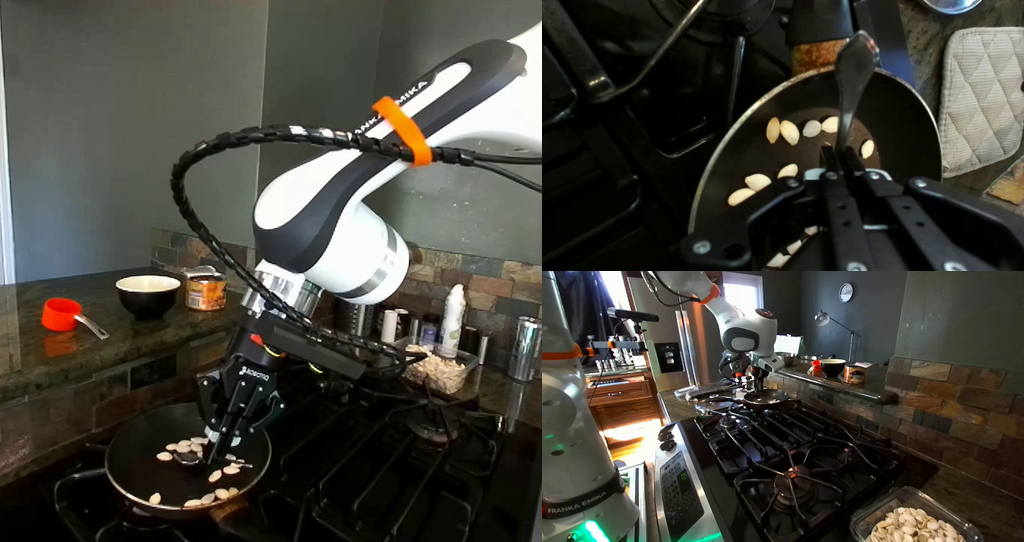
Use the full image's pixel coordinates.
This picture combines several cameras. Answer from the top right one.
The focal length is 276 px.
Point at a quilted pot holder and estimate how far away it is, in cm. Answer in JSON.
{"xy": [982, 101], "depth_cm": 38.7}
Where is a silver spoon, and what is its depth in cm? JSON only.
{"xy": [855, 71], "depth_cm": 13.8}
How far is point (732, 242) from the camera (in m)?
0.087
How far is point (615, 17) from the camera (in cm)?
18.7
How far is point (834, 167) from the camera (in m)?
0.140
